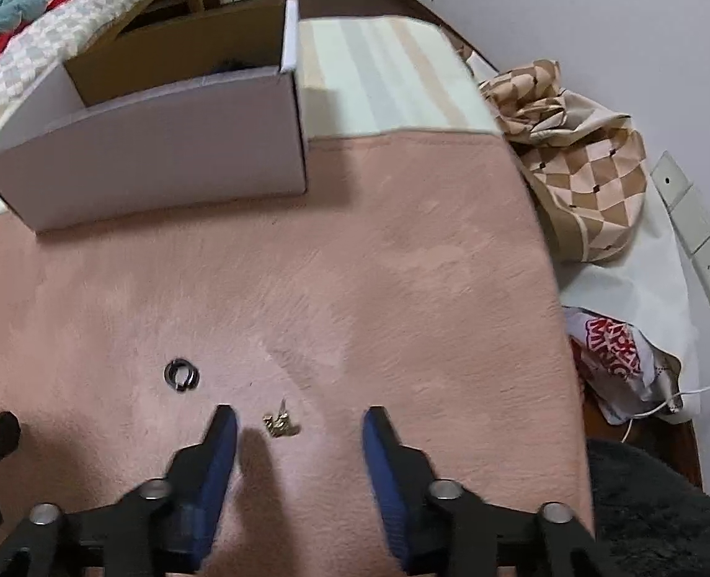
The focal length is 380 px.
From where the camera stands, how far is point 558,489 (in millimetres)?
119

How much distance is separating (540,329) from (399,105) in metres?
0.167

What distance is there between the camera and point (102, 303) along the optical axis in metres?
0.154

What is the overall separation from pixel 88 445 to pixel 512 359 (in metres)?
0.179

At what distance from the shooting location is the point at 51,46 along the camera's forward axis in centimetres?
43.6

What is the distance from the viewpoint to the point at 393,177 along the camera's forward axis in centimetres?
19.7

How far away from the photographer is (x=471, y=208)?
7.41 inches

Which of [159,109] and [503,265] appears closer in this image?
[159,109]

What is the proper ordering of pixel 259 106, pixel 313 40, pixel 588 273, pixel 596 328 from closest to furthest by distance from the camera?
1. pixel 259 106
2. pixel 313 40
3. pixel 596 328
4. pixel 588 273

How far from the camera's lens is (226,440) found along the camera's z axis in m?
0.097

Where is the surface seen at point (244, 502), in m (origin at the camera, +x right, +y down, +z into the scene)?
(-0.037, 0.075, 0.114)

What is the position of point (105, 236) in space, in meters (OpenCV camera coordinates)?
(-0.135, -0.032, 0.176)

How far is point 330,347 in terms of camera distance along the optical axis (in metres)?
0.147

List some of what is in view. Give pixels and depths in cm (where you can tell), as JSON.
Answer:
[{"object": "dark ring", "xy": [181, 373]}, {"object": "white cardboard box", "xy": [172, 170], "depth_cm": 16.3}, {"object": "checked cloth", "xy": [580, 170], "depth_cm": 55.9}, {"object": "small gold earring", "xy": [279, 424], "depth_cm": 13.0}, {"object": "dark stool cushion", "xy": [674, 548]}, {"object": "plastic bag", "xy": [619, 363], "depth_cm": 44.0}]

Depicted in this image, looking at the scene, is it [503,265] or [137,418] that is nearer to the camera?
[137,418]

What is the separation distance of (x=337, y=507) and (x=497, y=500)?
59mm

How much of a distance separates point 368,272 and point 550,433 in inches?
4.04

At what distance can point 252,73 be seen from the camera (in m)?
0.131
